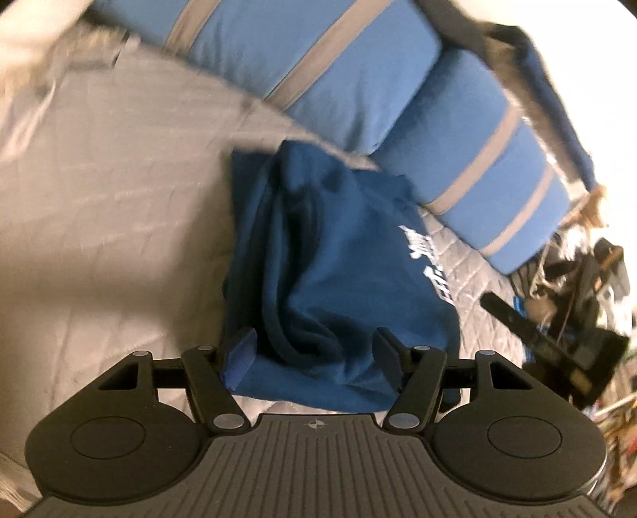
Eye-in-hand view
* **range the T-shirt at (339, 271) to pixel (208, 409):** 171 millimetres
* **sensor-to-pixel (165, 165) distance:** 252 millimetres
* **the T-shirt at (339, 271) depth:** 224 millimetres
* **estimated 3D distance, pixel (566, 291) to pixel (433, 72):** 750 millimetres
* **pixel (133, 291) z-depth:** 177 millimetres
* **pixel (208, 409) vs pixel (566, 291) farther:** Pixel (566, 291)
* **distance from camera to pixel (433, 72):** 430 millimetres
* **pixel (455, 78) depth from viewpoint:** 417 millimetres
